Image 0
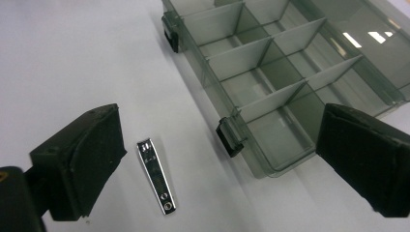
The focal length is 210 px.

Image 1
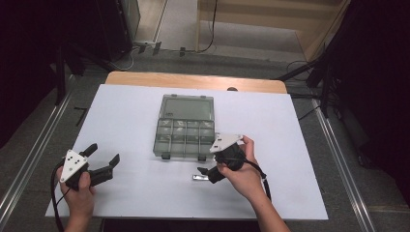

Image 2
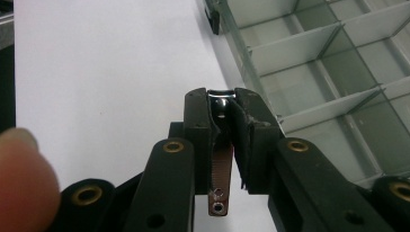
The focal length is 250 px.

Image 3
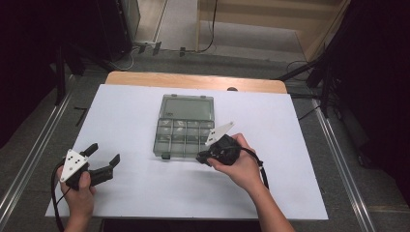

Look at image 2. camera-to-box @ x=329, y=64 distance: 18.0cm
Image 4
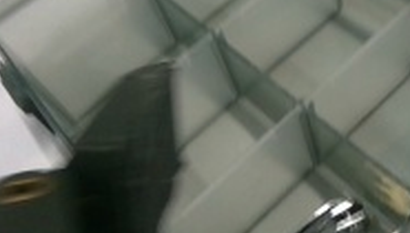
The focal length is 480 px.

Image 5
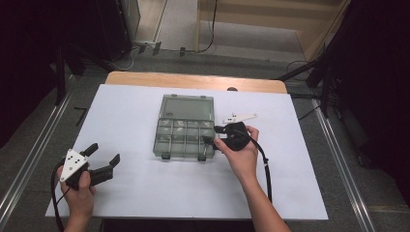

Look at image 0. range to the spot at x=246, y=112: 15.8cm
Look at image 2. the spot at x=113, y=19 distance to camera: 22.2cm
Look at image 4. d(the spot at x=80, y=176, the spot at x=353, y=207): 11.5cm
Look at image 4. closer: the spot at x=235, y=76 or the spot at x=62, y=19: the spot at x=235, y=76
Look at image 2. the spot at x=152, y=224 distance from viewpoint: 5.2cm
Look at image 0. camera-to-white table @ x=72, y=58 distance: 20.4cm
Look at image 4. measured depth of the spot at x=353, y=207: 16.5cm
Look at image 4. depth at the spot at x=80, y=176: 7.7cm
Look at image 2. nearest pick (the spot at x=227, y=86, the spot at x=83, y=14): the spot at x=227, y=86
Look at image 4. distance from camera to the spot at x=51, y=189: 7.4cm
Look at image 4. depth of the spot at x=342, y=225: 16.4cm
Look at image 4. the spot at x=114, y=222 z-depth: 7.7cm
